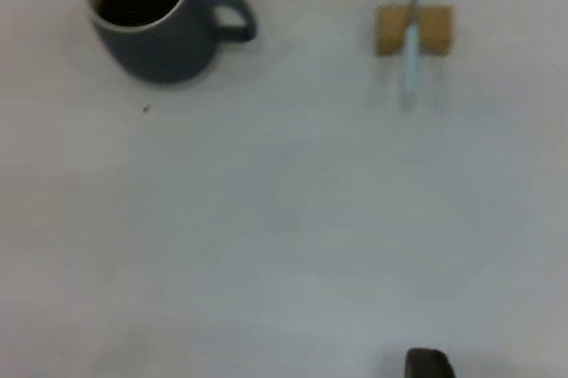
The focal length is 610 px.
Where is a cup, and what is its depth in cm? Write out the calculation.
Pixel: (161, 27)
Edges: (95, 30), (256, 30)
Apparent span = 256 - 95 = 161 px
Physical span ≈ 12.6 cm
Depth = focal length × physical span / apparent span = 610 × 12.6 / 161 = 47.7 cm
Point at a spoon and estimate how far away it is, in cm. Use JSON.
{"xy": [410, 63], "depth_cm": 47.8}
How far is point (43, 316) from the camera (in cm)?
48.1
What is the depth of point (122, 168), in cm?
50.6
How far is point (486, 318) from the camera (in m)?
0.467
